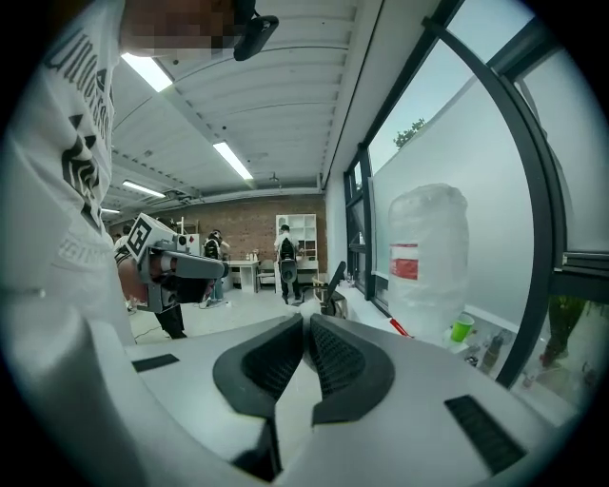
Pixel 333,155 lies at roughly 2.14 m from the camera.
The camera depth at pixel 393,266 is 0.41 m.
From where the picture was taken, pixel 341,183 is about 2.69 m away.
The straight-line distance between pixel 347,301 and pixel 333,155 is 2.28 m.
Pixel 285,129 lies at roughly 1.77 m from the camera.
